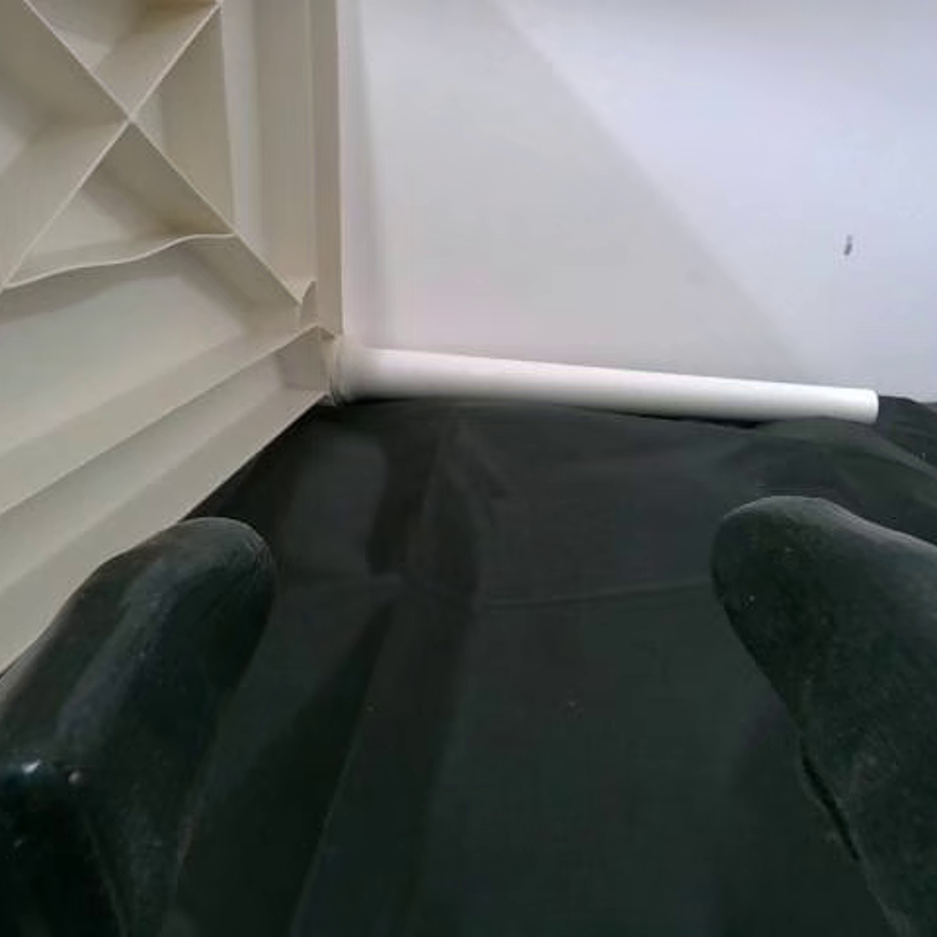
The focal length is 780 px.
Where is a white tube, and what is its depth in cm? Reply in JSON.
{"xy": [364, 371], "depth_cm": 54.6}
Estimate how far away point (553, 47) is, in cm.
50.7
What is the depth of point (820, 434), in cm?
47.5
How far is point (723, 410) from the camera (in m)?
0.510
